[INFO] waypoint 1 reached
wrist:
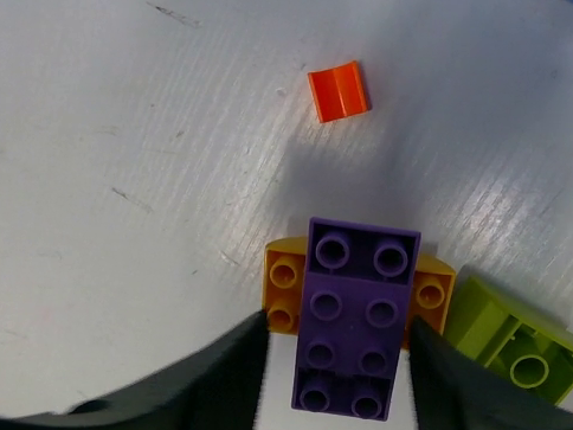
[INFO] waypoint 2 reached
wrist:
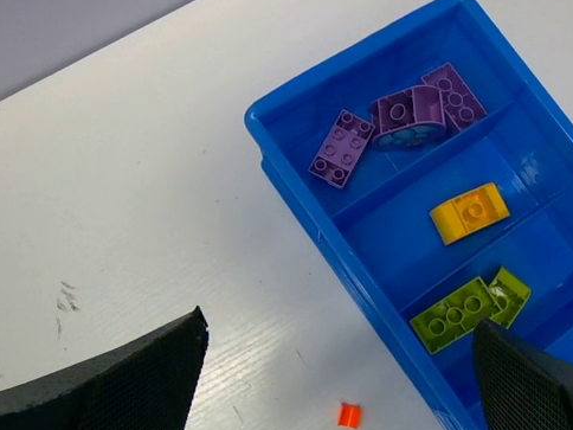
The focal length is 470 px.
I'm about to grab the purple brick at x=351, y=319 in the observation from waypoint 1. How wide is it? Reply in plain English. The purple brick at x=351, y=319 in the observation from waypoint 1 has a width of 3.1 centimeters.
